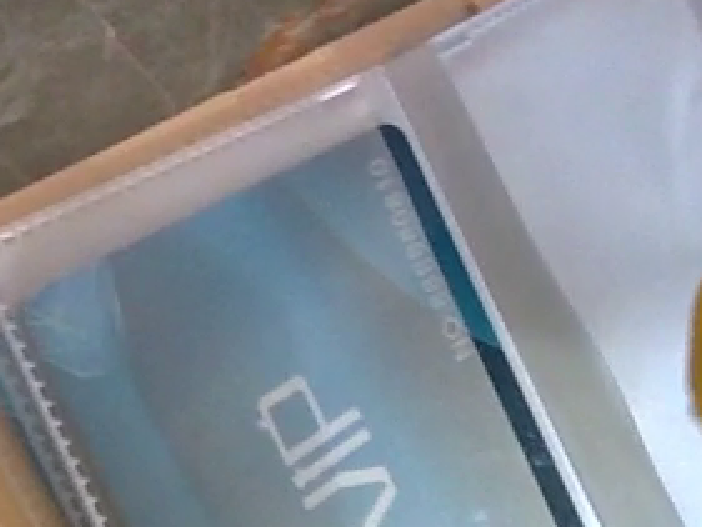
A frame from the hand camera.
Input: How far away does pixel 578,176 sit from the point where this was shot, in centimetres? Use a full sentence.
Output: Relative to the camera, pixel 578,176 sits at a depth of 14.6 cm.
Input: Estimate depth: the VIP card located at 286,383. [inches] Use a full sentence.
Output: The distance between the lens and the VIP card located at 286,383 is 4.4 in.
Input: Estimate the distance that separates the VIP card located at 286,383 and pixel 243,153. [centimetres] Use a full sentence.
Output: A straight line from the VIP card located at 286,383 to pixel 243,153 would be 2.7 cm long.
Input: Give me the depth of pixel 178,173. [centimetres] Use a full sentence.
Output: Measured from the camera, pixel 178,173 is 11.1 cm away.
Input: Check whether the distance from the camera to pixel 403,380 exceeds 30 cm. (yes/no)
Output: No
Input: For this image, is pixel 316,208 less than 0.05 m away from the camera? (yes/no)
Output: No
